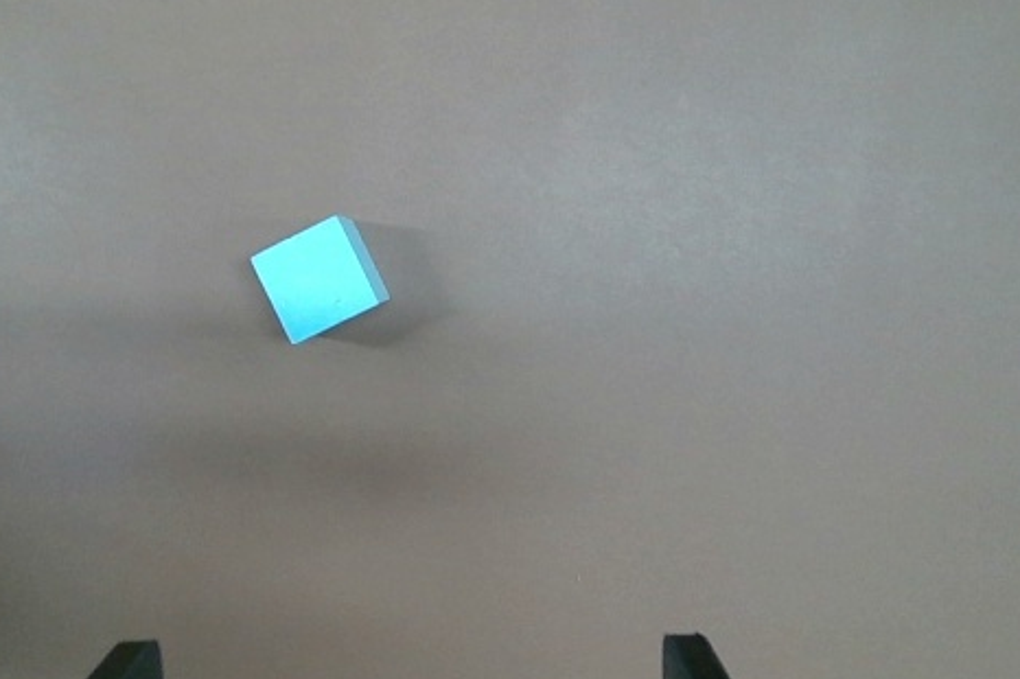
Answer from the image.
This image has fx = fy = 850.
What's the minimum gripper opening that fits around the blue block near (318, 274)? The real width of the blue block near (318, 274) is roughly 2.5 inches.
depth of the blue block near (318, 274) The blue block near (318, 274) appears at a camera distance of 19.9 inches.
